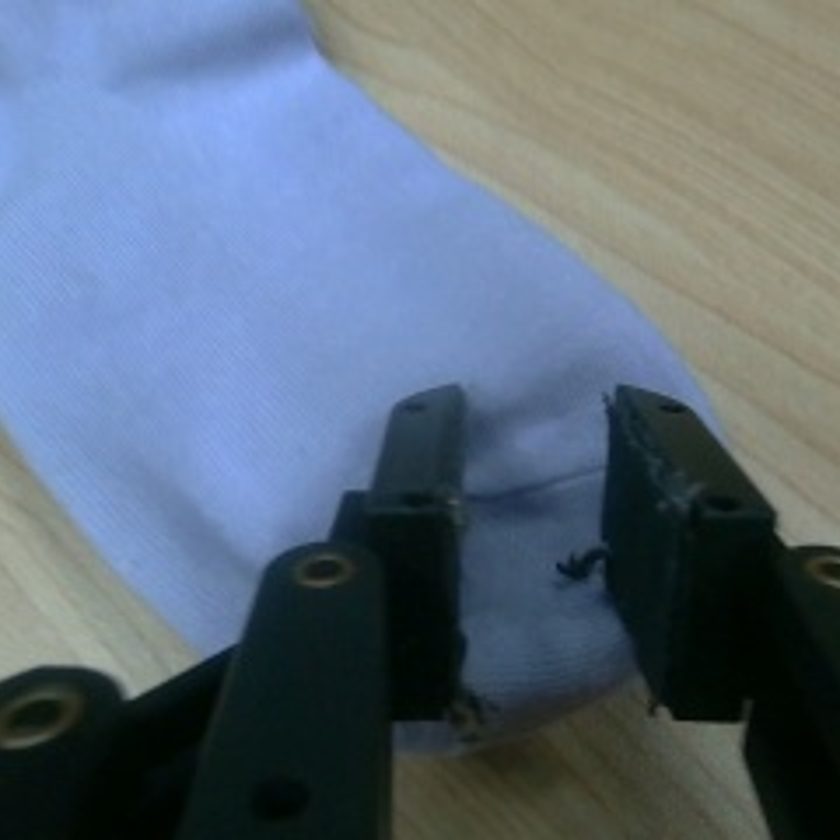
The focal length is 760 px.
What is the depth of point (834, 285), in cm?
13.6
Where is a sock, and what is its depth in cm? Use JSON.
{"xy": [194, 264], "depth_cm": 11.3}
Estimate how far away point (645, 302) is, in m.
0.134
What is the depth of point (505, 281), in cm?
10.9
